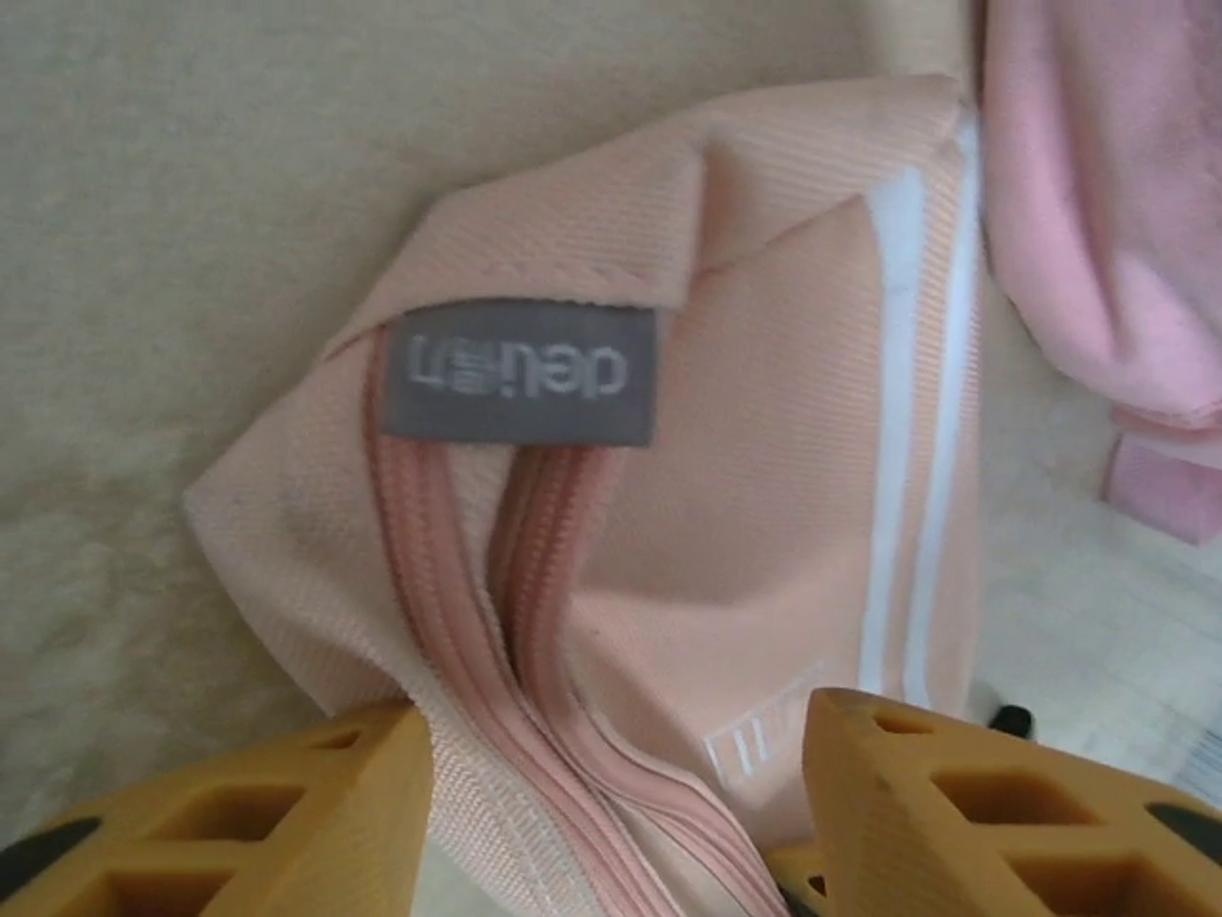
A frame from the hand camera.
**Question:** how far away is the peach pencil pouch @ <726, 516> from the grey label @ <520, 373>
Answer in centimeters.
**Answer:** That's roughly 5.1 cm.

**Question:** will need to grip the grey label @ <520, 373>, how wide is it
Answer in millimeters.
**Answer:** I'd say 13 mm.

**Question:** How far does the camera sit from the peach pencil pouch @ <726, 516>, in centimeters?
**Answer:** Depth: 10.9 cm.

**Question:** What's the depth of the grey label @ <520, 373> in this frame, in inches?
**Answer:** That's 2.7 in.

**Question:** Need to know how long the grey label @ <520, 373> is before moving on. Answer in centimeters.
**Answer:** Somewhere around 2.5 cm.

